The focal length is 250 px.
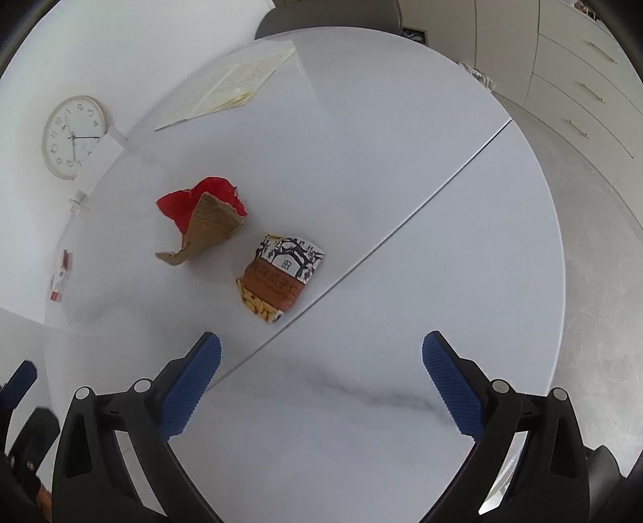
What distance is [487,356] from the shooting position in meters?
0.128

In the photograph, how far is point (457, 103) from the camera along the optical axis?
0.203 m

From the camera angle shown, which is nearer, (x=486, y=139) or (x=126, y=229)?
(x=486, y=139)

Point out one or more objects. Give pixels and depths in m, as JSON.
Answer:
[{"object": "box", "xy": [203, 219], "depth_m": 0.176}]

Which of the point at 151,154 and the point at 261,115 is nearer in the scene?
the point at 261,115

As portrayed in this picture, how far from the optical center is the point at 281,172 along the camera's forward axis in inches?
9.07

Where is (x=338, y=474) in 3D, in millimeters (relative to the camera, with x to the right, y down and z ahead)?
(13, 145, 126)

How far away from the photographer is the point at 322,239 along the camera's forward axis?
191 millimetres

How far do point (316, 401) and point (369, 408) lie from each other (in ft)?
0.119

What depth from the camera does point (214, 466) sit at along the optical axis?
0.148 metres

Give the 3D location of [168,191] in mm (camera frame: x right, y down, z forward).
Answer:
(-212, -103, 289)

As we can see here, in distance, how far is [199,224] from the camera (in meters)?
0.176

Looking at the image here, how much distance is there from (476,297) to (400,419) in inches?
3.73

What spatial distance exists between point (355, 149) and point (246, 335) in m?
0.189

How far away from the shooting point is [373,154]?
207 millimetres

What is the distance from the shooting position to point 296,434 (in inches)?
5.71

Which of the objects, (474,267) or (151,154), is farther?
(151,154)

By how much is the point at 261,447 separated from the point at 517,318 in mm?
208
